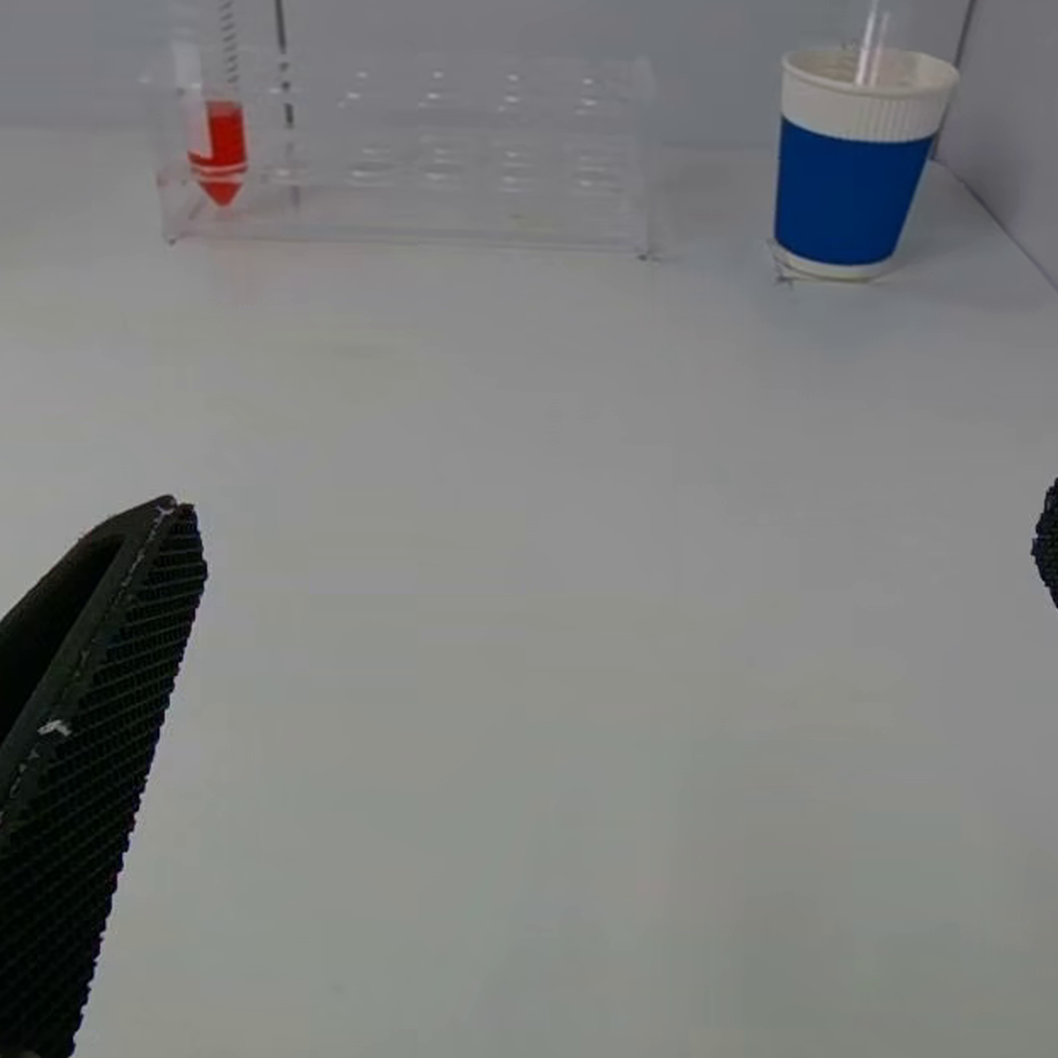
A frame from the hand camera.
A grasp on the cup located at 861,126 requires a jaw opening of about 6.3 centimeters.
The camera sees the cup located at 861,126 at a depth of 46.7 centimeters.
The real-world length of the cup located at 861,126 comes to approximately 8.8 centimeters.
